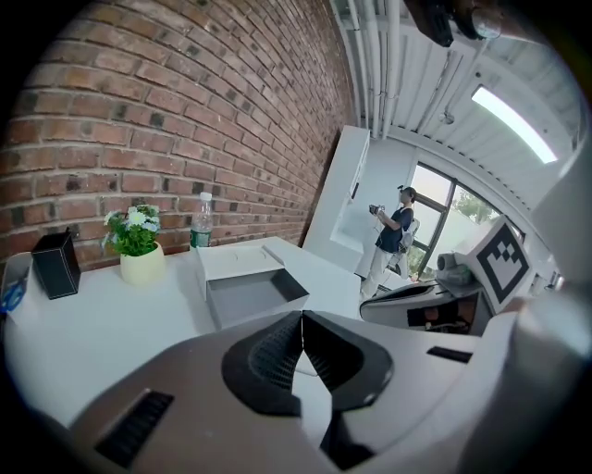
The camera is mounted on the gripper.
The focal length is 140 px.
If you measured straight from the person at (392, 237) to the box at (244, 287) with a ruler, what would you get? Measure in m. Around 1.744 m.
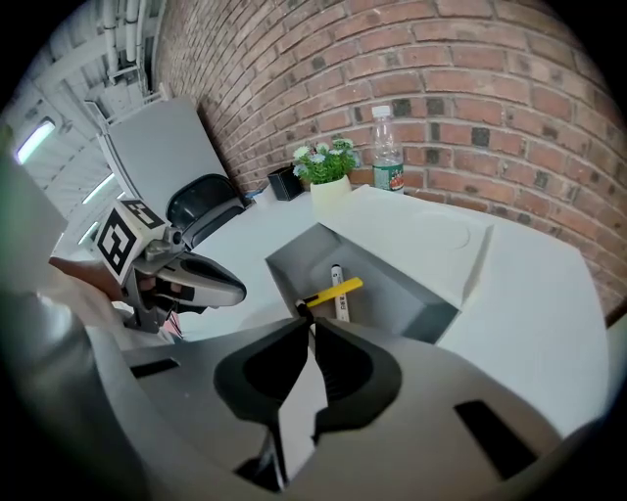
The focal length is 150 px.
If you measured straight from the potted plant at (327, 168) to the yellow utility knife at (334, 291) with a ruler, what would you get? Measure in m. Around 0.318 m.
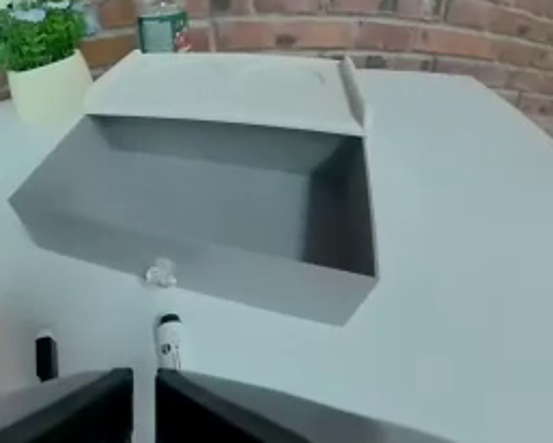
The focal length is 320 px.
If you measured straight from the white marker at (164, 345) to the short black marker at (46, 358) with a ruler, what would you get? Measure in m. Around 0.072 m.
